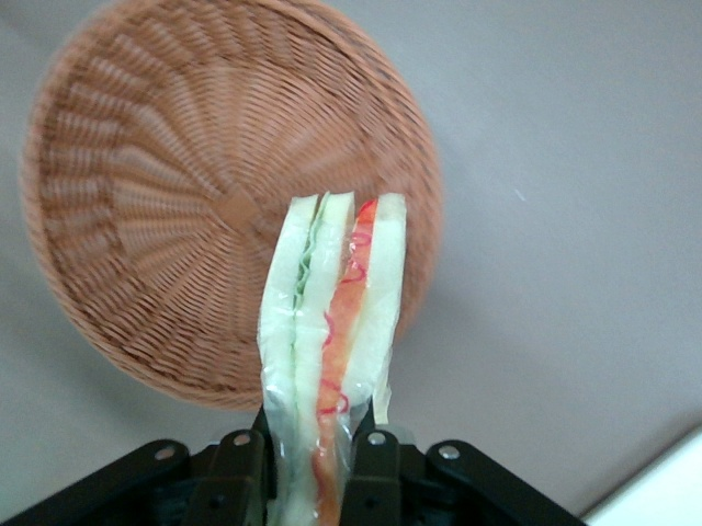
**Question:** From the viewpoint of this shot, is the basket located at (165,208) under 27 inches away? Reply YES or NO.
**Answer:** YES.

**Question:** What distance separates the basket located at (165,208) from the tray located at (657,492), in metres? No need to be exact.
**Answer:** My estimate is 0.47 metres.

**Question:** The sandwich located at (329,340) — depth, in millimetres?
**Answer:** Somewhere near 136 millimetres.

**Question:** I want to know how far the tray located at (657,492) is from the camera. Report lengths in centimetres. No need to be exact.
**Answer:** Around 36 centimetres.

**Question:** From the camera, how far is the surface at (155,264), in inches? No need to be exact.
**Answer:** It's about 14 inches away.

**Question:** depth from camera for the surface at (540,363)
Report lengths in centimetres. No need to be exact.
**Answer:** The depth is 35 centimetres.

